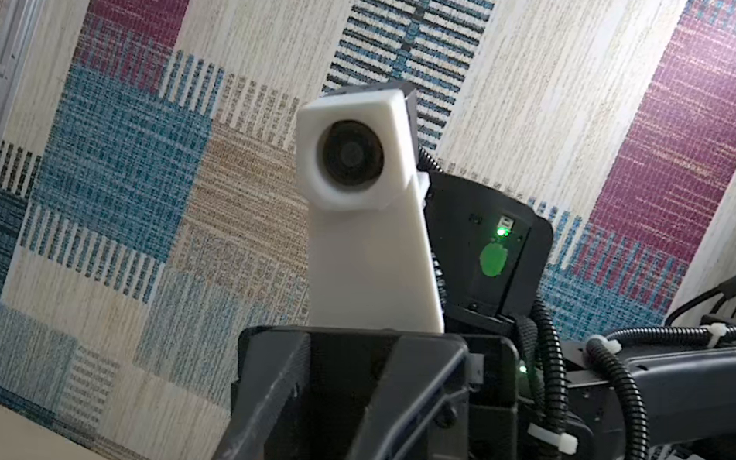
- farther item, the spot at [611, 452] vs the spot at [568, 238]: The spot at [568, 238]
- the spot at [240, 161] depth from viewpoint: 686 mm
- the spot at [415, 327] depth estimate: 191 mm
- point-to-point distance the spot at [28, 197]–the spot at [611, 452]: 736 mm
